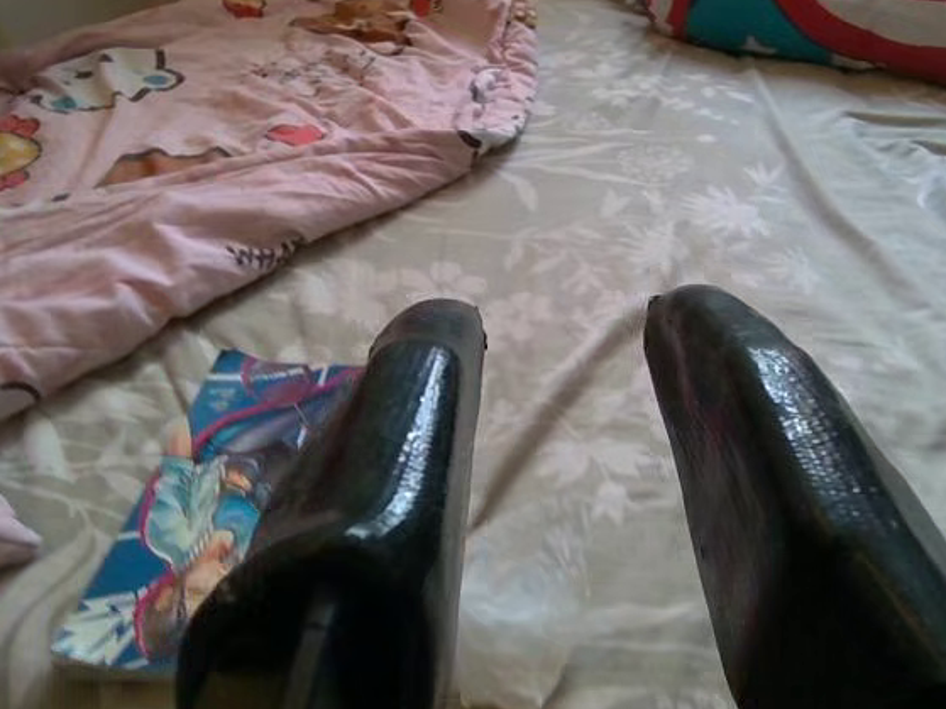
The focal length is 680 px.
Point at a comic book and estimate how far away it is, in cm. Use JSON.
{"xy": [258, 408], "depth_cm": 44.8}
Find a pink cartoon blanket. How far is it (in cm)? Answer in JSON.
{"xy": [187, 141], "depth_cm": 72.3}
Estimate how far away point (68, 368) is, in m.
0.452
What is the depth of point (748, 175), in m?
0.754
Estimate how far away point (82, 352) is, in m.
0.457
